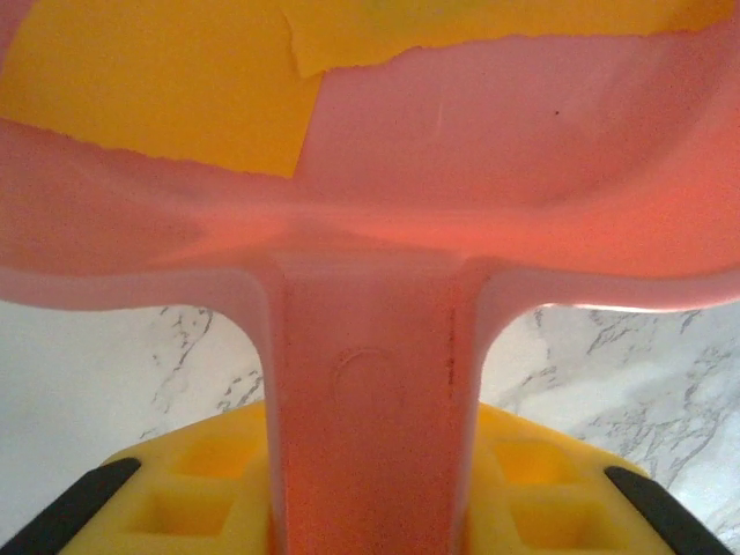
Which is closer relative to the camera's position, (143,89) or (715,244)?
(715,244)

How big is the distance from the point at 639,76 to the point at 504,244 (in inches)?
1.71

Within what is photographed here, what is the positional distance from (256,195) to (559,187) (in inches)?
2.33

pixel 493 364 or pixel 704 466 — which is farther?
pixel 704 466

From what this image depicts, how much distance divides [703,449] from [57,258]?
0.564ft

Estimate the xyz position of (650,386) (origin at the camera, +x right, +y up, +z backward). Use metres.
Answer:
(0.077, -0.030, -0.123)

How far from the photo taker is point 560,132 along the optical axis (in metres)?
0.087

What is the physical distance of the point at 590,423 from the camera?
0.420ft

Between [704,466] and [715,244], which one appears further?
[704,466]

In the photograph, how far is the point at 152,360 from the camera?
110 millimetres

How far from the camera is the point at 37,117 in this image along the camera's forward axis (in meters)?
0.082

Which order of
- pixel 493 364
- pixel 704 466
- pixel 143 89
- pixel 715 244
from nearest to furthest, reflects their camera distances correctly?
pixel 715 244, pixel 143 89, pixel 493 364, pixel 704 466

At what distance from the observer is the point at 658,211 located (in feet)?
0.239

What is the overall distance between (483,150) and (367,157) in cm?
2.3

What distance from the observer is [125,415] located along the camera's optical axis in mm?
117

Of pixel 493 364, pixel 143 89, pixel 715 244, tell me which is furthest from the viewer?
pixel 493 364

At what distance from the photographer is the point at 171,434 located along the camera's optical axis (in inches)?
2.82

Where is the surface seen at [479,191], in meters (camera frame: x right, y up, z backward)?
(0.022, 0.017, -0.090)

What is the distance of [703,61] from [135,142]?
103 millimetres

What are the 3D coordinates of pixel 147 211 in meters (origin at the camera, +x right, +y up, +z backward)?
(-0.041, 0.012, -0.084)

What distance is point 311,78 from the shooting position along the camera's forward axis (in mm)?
84

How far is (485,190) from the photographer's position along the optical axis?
90mm

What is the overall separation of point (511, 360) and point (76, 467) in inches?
4.83
